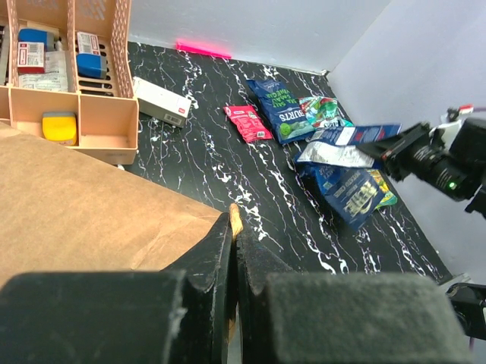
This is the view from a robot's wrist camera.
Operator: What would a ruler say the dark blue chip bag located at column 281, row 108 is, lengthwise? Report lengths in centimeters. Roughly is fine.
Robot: 18 centimeters
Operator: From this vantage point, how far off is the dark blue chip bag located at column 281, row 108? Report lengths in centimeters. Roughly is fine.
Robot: 73 centimeters
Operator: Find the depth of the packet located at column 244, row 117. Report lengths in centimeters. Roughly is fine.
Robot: 69 centimeters
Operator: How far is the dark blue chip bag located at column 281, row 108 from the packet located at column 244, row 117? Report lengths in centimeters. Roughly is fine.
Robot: 11 centimeters
